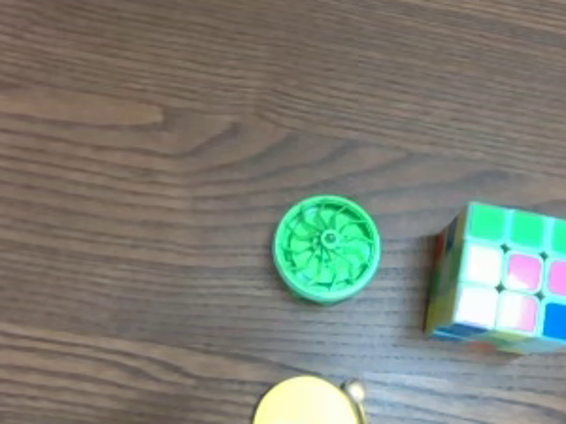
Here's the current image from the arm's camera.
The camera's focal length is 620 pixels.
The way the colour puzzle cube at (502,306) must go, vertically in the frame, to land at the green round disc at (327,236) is up.
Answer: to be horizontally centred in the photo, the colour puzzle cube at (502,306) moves left.
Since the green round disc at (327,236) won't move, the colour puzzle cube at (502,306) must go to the left in the image to meet it.
